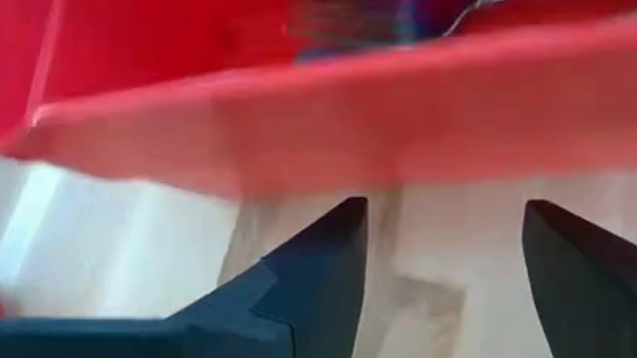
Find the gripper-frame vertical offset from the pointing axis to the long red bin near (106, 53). 0.027m up
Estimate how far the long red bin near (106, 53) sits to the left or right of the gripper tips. 0.097m left
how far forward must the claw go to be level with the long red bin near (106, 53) Roughly 0.057m
